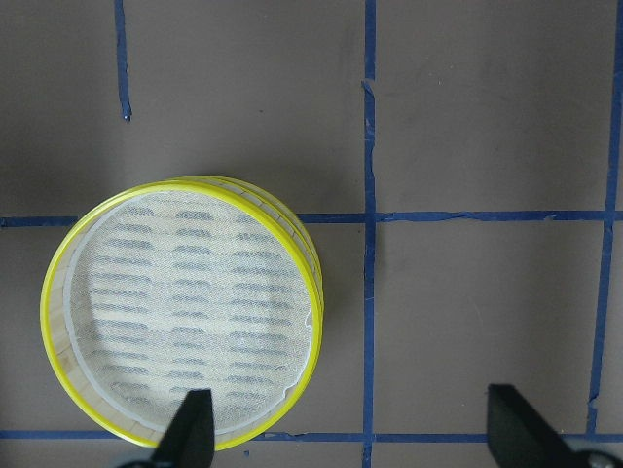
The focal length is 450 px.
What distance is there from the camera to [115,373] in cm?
39.3

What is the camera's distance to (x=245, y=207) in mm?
336

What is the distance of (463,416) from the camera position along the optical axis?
1.577 feet

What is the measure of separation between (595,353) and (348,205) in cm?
29.7

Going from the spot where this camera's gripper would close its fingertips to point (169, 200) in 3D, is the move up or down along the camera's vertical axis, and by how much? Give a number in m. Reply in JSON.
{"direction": "up", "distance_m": 0.085}

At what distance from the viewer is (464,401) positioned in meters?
0.478

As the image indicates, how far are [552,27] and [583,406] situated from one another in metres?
0.382

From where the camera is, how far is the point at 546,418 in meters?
0.478

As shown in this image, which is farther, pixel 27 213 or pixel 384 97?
pixel 27 213

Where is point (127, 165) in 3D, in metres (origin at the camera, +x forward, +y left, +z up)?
(0.456, 0.188, 0.069)

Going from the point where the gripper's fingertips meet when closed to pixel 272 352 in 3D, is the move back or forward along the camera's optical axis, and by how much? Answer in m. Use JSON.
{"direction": "forward", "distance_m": 0.227}

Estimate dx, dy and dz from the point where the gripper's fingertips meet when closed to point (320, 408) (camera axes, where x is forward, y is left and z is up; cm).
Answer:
(32.5, 0.4, -12.9)

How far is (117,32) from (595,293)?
0.540m

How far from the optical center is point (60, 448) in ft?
1.661

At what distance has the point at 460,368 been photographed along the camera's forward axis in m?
0.473

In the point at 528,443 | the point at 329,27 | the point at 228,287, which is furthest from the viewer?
the point at 329,27

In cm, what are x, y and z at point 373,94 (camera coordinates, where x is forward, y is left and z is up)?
(43.7, -5.8, 13.5)

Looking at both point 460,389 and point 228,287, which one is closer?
point 228,287

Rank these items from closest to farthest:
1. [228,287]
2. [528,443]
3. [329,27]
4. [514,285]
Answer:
1. [528,443]
2. [228,287]
3. [329,27]
4. [514,285]

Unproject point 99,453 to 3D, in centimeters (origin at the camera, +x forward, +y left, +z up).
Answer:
(50.5, 24.0, -24.6)

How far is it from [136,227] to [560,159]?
15.57 inches

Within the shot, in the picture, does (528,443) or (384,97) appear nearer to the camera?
(528,443)

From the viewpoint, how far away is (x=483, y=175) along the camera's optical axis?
0.444m

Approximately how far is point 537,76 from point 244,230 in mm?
312

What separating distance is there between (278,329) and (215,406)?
0.293 feet

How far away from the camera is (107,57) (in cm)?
44.1

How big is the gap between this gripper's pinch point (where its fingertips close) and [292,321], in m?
0.224
